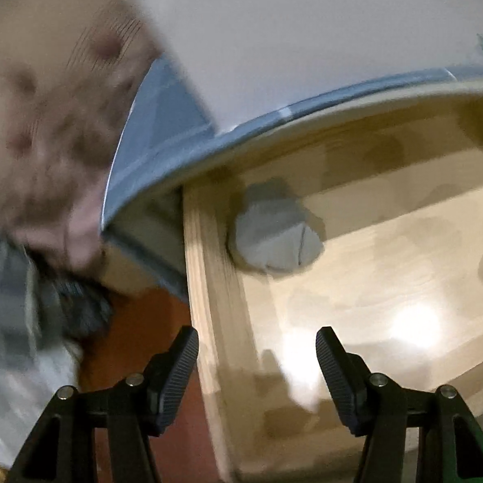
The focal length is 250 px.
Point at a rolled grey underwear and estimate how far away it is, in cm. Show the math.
Pixel: (276, 234)
Edge pixels: (230, 249), (308, 211)
Span in pixels = √((308 − 230)² + (249 − 211)²) = 87 px
Real span ≈ 7.6 cm
Distance = focal length × real span ÷ span in pixels = 250 × 7.6 ÷ 87 = 21.8 cm
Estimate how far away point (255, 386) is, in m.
0.178
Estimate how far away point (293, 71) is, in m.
0.104
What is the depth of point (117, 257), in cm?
51.2
